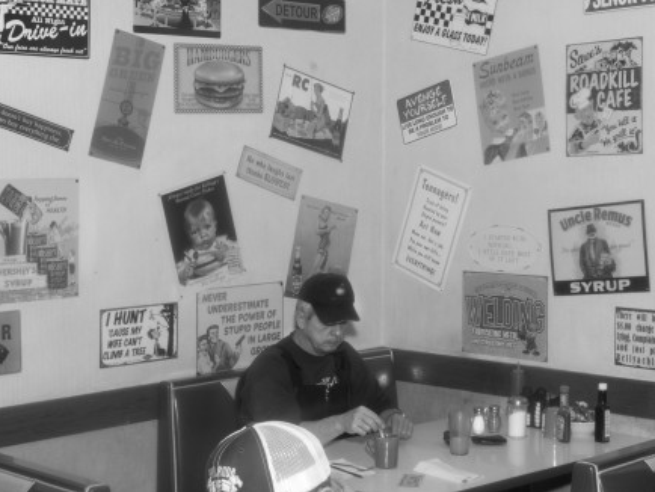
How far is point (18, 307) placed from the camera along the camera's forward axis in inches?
172

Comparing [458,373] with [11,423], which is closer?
[11,423]

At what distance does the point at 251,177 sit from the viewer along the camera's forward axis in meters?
5.01

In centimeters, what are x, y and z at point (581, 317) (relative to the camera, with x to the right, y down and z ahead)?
(96, 27, 474)

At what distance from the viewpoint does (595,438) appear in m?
4.29

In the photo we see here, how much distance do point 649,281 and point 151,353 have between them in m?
1.85

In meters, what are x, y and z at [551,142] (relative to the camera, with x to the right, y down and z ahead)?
(0.86, -0.40, 4.82)

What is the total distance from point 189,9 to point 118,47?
0.35m

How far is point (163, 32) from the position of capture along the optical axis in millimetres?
4696

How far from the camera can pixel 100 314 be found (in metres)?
4.57

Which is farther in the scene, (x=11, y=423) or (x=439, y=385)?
(x=439, y=385)

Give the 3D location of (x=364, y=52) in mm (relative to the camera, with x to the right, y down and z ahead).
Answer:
(159, -831, 5371)

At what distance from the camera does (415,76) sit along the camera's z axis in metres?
5.31

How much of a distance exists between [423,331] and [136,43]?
174cm

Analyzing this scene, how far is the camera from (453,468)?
3781 millimetres

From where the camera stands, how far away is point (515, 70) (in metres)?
4.92

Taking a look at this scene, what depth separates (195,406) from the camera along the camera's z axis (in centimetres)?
444

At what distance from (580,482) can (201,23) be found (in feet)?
8.08

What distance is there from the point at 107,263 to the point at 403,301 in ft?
4.66

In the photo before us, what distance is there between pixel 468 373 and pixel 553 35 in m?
1.39
